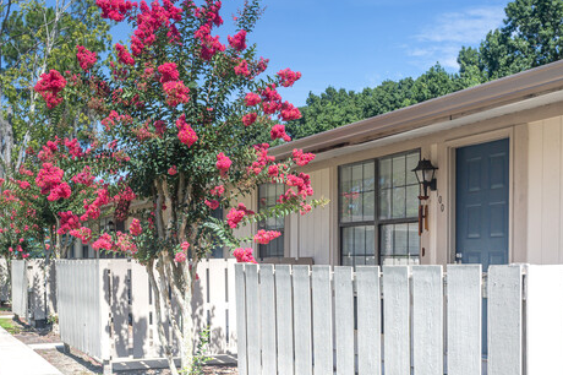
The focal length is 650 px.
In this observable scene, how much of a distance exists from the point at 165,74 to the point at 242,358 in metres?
2.15

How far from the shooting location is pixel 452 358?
2.32 meters

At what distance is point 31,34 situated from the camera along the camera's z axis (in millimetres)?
20796

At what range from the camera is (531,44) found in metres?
26.5

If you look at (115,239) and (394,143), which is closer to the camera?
(115,239)

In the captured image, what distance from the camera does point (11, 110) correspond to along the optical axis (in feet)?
57.4

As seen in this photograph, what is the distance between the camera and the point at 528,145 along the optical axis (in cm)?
583

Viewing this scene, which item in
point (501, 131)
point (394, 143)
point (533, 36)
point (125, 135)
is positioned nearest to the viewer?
point (125, 135)

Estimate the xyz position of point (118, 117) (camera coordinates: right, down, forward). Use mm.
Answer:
(-1253, -539, 5017)

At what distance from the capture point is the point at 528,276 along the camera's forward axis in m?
2.03

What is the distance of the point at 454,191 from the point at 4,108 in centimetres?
1709

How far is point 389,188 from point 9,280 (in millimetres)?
10766

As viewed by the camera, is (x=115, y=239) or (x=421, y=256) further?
(x=421, y=256)

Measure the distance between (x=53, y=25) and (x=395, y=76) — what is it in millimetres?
20744

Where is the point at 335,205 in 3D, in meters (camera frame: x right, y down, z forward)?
(0.71, 0.23, 8.47)

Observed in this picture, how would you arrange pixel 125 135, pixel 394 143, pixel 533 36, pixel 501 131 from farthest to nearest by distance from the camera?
pixel 533 36, pixel 394 143, pixel 501 131, pixel 125 135

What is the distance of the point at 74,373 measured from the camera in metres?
6.77

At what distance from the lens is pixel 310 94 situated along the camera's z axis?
41905 millimetres

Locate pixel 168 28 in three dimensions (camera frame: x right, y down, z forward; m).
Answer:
(-0.89, -1.25, 5.17)

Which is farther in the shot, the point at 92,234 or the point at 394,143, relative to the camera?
the point at 394,143

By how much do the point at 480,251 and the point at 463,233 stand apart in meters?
0.29

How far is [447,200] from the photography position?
22.0ft

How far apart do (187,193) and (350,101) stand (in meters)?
33.1
